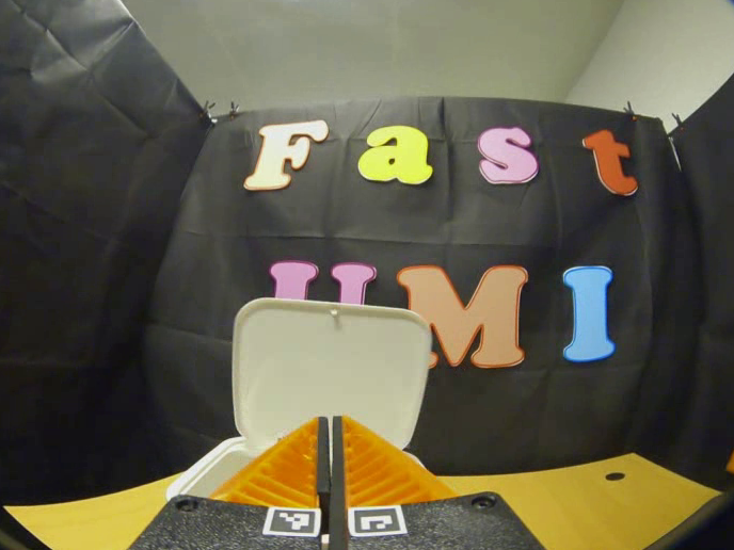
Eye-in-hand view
If you measured straight from the surface at (216, 197) to the surface at (392, 344) with a ruler, what would you get?
=> The distance of the surface at (216, 197) from the surface at (392, 344) is about 95 cm.
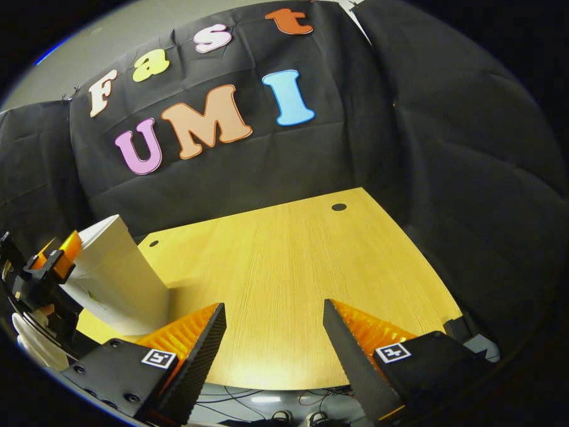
If you measured straight from the surface at (90, 207) to the surface at (124, 139) with a ruler, what would you get?
=> The distance of the surface at (90, 207) from the surface at (124, 139) is about 52 cm.
